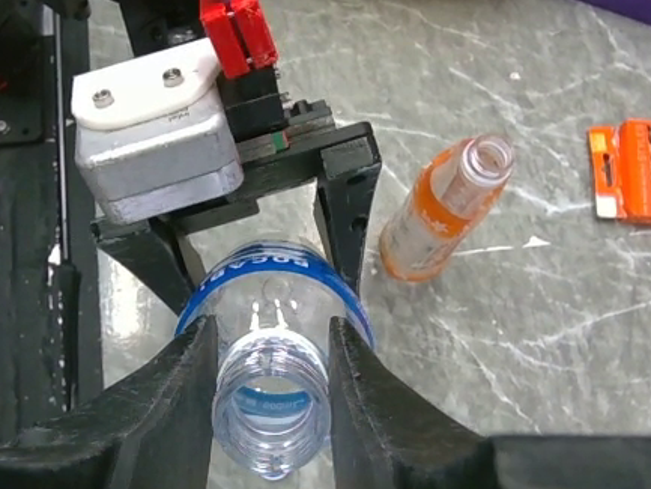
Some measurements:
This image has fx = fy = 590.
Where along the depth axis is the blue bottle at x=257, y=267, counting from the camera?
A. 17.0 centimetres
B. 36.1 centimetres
A
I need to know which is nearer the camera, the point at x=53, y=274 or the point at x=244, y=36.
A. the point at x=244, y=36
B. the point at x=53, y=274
A
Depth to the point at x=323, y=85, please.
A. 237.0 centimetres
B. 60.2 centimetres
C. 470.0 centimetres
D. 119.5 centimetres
B
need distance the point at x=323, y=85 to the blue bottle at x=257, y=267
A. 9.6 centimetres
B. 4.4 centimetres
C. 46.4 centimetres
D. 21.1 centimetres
C
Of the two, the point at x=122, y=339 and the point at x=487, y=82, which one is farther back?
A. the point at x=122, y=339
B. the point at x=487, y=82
B
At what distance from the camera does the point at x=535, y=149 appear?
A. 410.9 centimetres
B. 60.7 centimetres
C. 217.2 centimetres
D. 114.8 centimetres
B
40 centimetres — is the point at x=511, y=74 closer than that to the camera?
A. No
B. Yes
A
